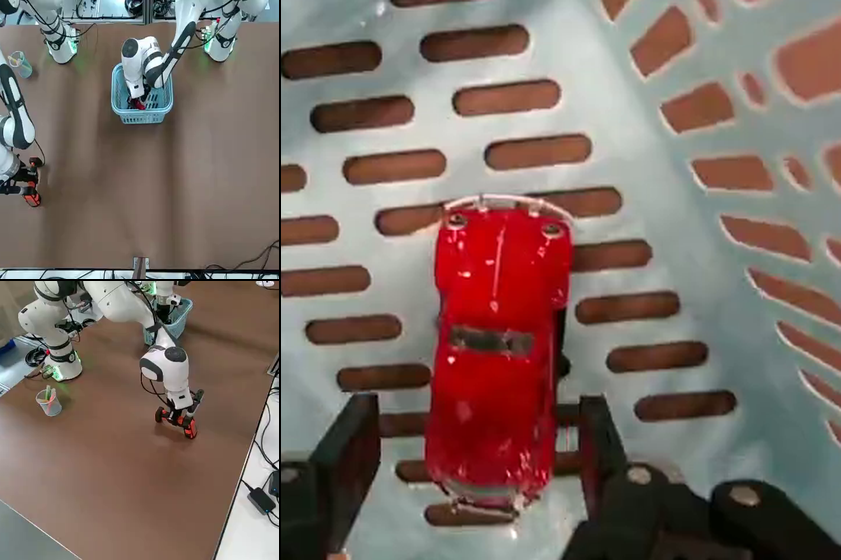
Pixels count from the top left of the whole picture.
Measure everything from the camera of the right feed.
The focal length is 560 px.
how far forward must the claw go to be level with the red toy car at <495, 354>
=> 0.013 metres.
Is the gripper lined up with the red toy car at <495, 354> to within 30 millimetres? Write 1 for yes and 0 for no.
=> 1
